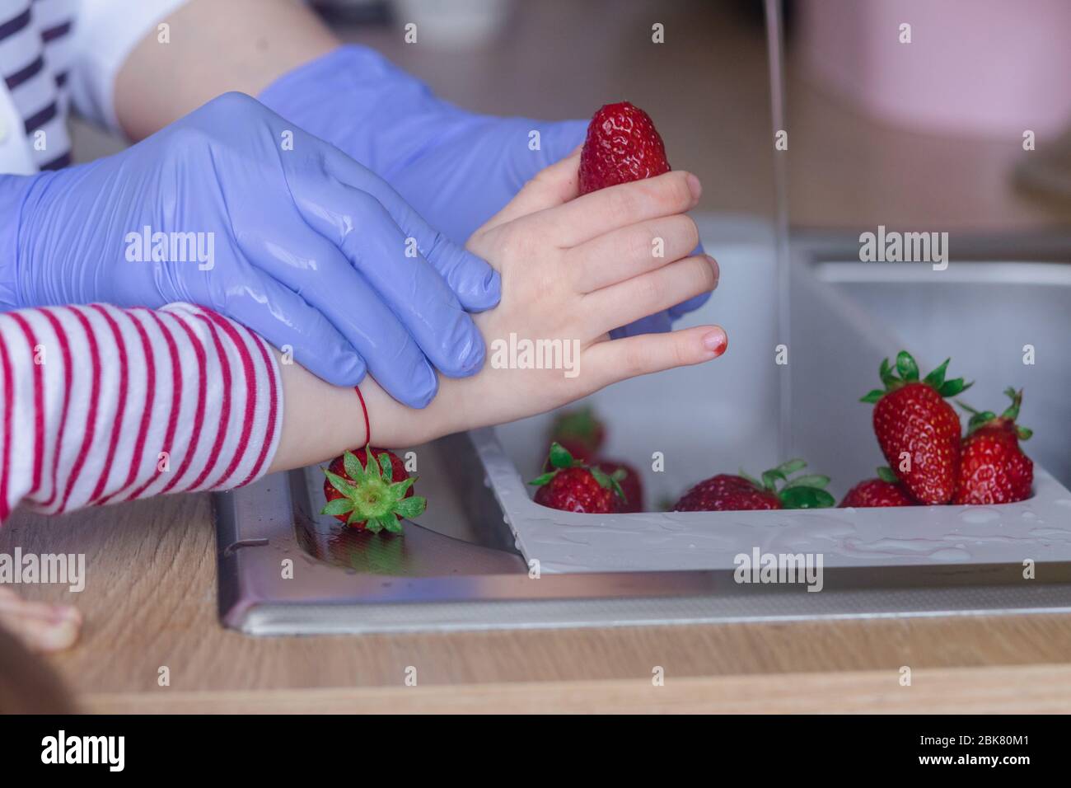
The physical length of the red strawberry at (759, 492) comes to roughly 5 cm.
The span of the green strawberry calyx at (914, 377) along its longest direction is 3 cm.
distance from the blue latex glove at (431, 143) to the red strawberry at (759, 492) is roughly 21 cm
